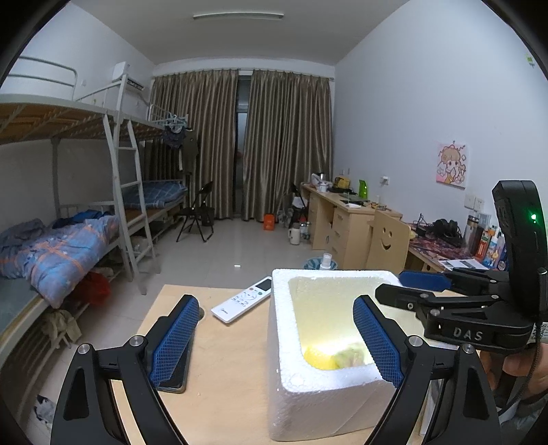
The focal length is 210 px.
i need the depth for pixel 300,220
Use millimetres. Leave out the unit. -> 2989
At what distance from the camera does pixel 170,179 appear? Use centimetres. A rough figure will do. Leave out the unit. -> 319
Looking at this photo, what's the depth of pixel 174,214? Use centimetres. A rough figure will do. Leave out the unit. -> 295
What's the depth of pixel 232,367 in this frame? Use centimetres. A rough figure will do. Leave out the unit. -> 28
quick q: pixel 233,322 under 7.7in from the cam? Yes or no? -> no
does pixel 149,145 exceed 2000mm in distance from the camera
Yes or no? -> yes
